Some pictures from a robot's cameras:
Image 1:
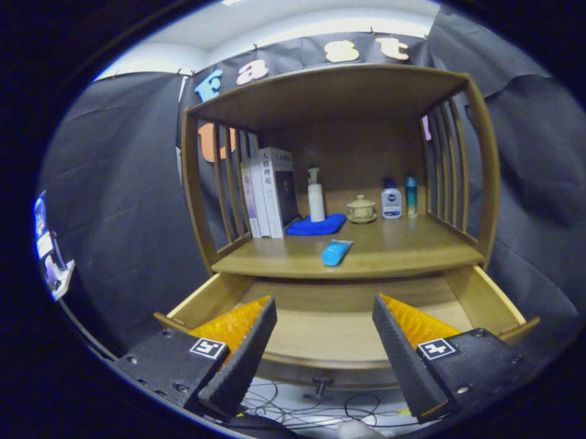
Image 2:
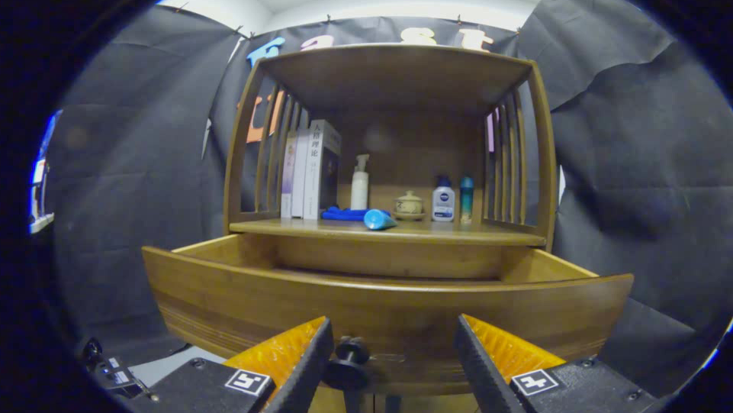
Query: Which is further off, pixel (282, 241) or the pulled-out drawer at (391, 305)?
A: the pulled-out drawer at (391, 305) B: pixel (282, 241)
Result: B
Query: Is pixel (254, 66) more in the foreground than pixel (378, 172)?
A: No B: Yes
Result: B
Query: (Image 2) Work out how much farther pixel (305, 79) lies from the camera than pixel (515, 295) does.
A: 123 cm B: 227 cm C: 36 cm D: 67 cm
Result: C
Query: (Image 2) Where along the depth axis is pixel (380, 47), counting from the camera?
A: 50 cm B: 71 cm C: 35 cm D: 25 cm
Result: C
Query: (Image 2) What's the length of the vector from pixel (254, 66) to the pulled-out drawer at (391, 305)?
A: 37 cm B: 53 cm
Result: B
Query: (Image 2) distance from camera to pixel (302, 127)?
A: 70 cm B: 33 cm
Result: A
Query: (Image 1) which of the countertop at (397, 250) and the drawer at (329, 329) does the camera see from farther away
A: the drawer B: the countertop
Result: B
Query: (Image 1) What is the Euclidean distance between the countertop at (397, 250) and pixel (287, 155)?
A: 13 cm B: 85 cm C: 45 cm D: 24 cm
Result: C
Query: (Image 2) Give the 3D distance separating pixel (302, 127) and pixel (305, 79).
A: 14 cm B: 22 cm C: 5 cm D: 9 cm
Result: B
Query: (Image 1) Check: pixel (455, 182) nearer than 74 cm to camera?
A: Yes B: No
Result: A
